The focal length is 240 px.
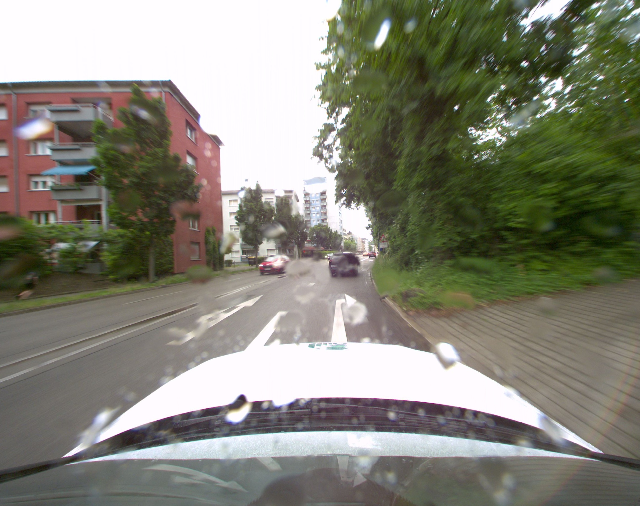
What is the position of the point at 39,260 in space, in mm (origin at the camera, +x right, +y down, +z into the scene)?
(-13992, 421, 11762)

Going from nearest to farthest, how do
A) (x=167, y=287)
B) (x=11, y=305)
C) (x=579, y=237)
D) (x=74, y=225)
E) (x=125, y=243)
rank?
1. (x=579, y=237)
2. (x=11, y=305)
3. (x=167, y=287)
4. (x=125, y=243)
5. (x=74, y=225)

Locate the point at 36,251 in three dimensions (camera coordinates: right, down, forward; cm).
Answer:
(-1417, 1, 1178)

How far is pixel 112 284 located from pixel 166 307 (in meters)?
11.0

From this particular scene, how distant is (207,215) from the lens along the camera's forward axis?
24823 mm

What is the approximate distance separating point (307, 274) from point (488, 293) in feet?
41.7

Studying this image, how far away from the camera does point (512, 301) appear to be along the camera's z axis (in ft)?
16.7

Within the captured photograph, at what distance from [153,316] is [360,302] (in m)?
5.69

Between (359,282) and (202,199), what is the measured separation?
1977 centimetres

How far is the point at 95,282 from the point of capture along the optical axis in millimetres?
14093

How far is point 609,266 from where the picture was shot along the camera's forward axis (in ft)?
17.5

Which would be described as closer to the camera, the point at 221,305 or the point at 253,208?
the point at 221,305

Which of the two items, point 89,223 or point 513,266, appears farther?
point 89,223

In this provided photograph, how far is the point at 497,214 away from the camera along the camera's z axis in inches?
237

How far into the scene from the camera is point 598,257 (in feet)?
17.9

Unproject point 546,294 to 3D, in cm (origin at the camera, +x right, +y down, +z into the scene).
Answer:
(466, 90, 503)

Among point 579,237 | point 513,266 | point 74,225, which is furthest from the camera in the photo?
point 74,225

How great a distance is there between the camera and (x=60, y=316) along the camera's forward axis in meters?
7.14

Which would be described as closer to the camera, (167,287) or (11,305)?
(11,305)

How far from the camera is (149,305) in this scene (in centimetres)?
791

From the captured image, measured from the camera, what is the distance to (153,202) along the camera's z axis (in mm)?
13380

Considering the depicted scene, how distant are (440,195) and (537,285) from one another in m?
3.18

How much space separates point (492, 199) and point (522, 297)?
2.69 meters
